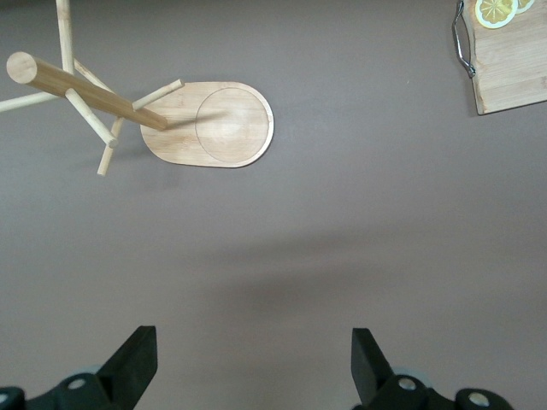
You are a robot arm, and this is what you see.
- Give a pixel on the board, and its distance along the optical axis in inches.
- (513, 77), 19.7 inches
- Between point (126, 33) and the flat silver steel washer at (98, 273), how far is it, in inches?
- not found
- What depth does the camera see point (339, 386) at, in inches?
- 22.9 inches
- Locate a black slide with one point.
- black slide not visible
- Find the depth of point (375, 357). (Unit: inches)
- 4.8 inches
